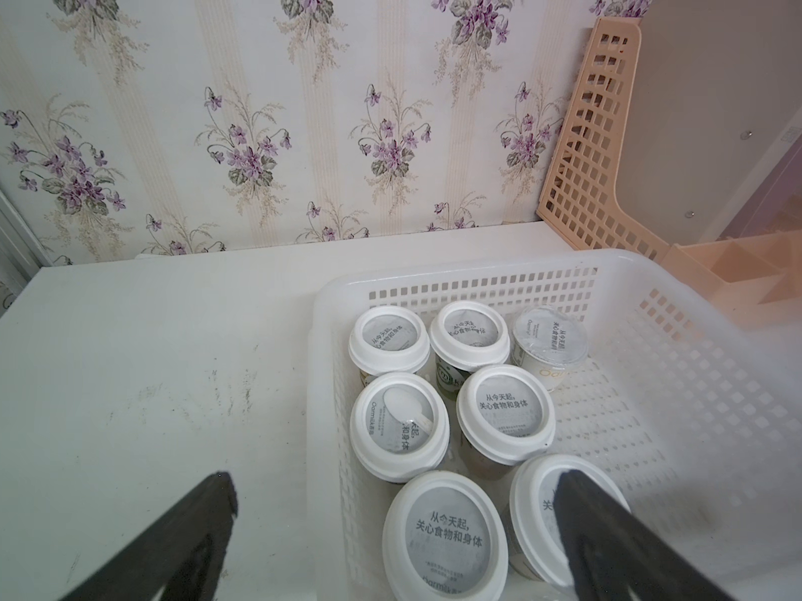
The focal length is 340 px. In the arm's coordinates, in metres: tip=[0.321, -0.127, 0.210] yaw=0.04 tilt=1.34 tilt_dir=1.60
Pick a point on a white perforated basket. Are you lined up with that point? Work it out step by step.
White perforated basket: pixel (494, 270)
Where the gripper would land if lowered straight down: (386, 592)
Gap right in the image ≈ 0.104 m
Gap up in the image ≈ 0.236 m
Image right, in the arm's axes = (cos(yaw), sin(yaw)) = (cos(0.04), sin(0.04)) = (0.999, 0.040)
Image up, in the arm's axes = (-sin(yaw), cos(yaw)) = (-0.040, 0.999)
Move = gap right × image right + gap up × image up = 0.104 × (0.999, 0.040) + 0.236 × (-0.040, 0.999) = (0.094, 0.240) m
New position = tip + move = (0.321, -0.127) + (0.094, 0.240) = (0.415, 0.113) m
Distance to move = √(0.094² + 0.240²) = 0.258 m
Lined up (within 0.02 m)? 0.258 ≥ 0.02, so no
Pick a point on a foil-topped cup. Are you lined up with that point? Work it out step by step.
Foil-topped cup: pixel (550, 340)
Where the gripper would land if lowered straight down: (386, 592)
Gap right in the image ≈ 0.152 m
Gap up in the image ≈ 0.179 m
Image right, in the arm's axes = (cos(yaw), sin(yaw)) = (cos(0.04), sin(0.04)) = (0.999, 0.040)
Image up, in the arm's axes = (-sin(yaw), cos(yaw)) = (-0.040, 0.999)
Move = gap right × image right + gap up × image up = 0.152 × (0.999, 0.040) + 0.179 × (-0.040, 0.999) = (0.145, 0.185) m
New position = tip + move = (0.321, -0.127) + (0.145, 0.185) = (0.466, 0.058) m
Distance to move = √(0.145² + 0.185²) = 0.235 m
Lined up (within 0.02 m)? 0.235 ≥ 0.02, so no
